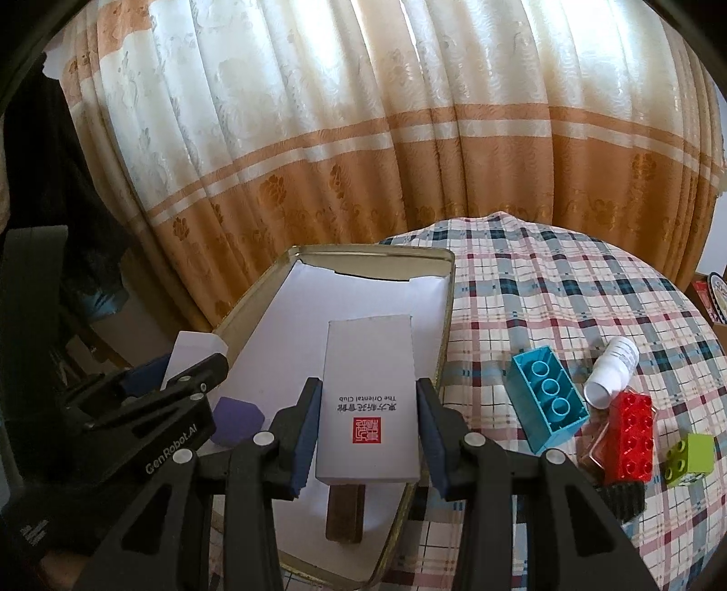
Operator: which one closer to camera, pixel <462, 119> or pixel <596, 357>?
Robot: That would be pixel <596, 357>.
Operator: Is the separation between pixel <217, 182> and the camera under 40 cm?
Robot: no
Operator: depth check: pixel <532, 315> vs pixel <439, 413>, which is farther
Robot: Pixel <532, 315>, it's more distant.
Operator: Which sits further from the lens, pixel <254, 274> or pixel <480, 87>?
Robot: Pixel <254, 274> is further.
